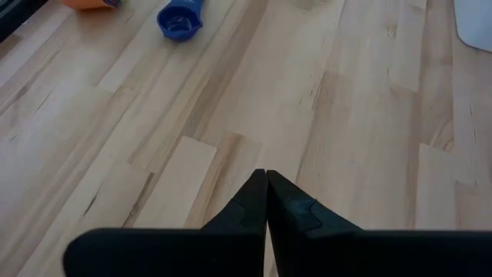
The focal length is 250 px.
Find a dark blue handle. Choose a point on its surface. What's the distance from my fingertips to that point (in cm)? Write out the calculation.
Where the fingertips would meet: at (270, 184), depth ≈ 11.0 cm
Dark blue handle: at (178, 18), depth ≈ 32.9 cm
Forward = object depth - fingertip depth = 32.9 - 11.0 = 21.9 cm
Right of the fingertips ≈ -10.2 cm
Down from the fingertips ≈ -18.3 cm
Distance = √(forward² + right² + down²) = √(21.9² + (-10.2)² + (-18.3)²) = 30.3 cm
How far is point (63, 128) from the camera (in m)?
0.267
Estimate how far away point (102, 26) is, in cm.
32.8
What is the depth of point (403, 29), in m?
0.398
